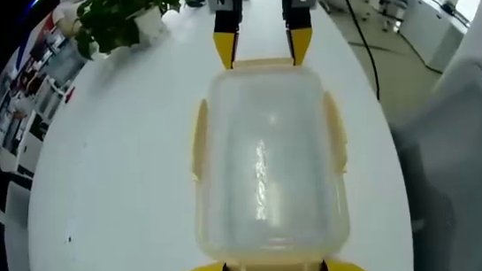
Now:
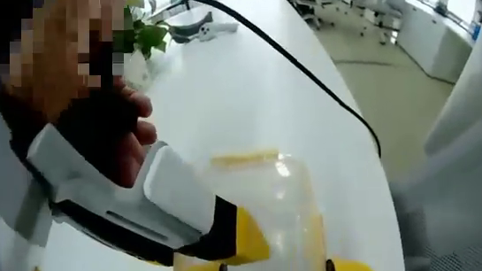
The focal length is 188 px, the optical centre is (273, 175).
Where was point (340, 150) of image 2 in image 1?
[347, 90]
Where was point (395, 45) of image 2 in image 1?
[397, 34]
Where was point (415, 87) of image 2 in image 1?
[413, 74]
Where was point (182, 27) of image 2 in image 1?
out of view
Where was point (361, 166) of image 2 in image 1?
[364, 105]
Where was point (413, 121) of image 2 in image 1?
[408, 105]
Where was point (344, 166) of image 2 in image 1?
[350, 102]
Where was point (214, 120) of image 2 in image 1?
hidden
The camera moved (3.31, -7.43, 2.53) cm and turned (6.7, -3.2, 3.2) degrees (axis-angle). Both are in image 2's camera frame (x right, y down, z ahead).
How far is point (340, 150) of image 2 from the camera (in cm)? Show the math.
Match in image 1: (347, 90)
Lens distortion: too large to triangulate
Estimated depth ≈ 23.8 cm
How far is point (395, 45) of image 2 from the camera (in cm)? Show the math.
Match in image 1: (397, 34)
Lens distortion: too large to triangulate
Estimated depth ≈ 171.3 cm
